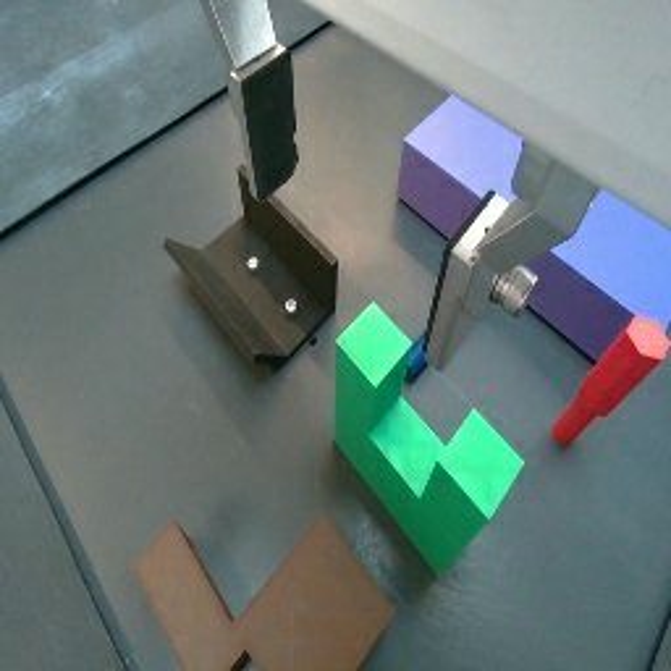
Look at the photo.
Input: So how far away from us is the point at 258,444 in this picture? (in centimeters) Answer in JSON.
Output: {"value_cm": 30.3}
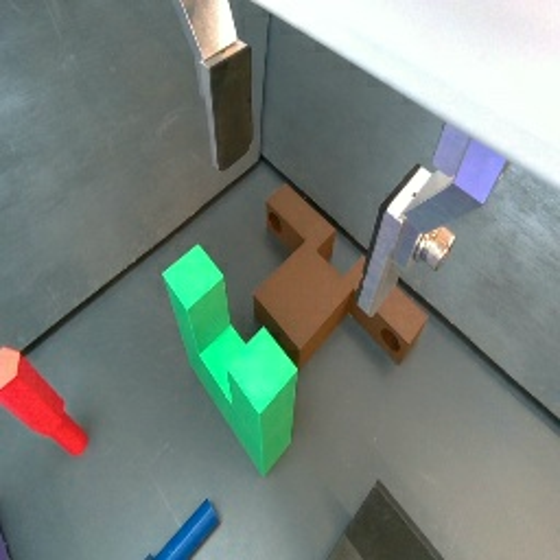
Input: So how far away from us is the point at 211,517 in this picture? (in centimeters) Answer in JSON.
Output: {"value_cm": 23.8}
